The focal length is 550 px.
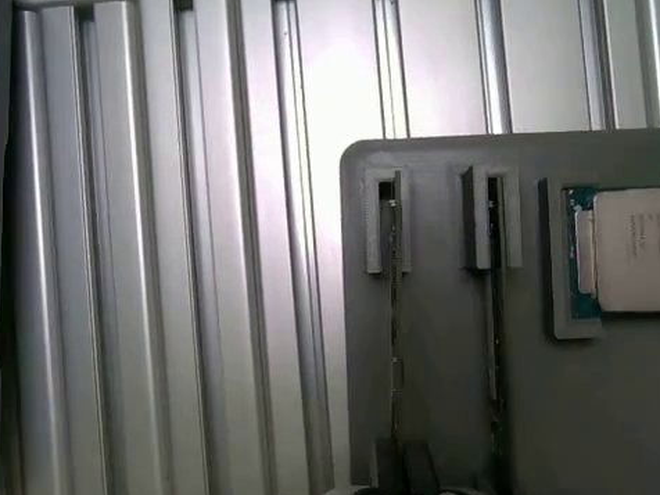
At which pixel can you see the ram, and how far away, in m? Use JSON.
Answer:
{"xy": [395, 329], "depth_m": 0.193}

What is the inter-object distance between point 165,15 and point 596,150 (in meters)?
0.175

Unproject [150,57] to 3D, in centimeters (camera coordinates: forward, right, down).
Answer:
(22.0, -7.1, -7.5)

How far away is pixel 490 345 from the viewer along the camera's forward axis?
0.633 ft

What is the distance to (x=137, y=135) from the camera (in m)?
0.219

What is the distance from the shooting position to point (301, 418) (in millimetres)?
210

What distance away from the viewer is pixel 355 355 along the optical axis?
0.202 metres

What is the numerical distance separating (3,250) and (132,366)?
6.9 cm

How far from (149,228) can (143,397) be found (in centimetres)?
6.6

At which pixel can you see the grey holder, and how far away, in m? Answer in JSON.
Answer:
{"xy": [606, 437], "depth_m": 0.193}

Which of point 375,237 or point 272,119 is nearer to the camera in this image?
point 375,237

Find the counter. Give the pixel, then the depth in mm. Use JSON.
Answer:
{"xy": [190, 258], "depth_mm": 216}

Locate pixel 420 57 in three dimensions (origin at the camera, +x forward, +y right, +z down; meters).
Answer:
(0.210, 0.035, -0.074)

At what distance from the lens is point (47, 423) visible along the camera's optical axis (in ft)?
0.714

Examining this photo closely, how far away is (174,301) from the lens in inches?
8.49

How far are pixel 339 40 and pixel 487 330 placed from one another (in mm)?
125

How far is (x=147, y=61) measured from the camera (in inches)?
8.65

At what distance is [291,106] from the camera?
216mm
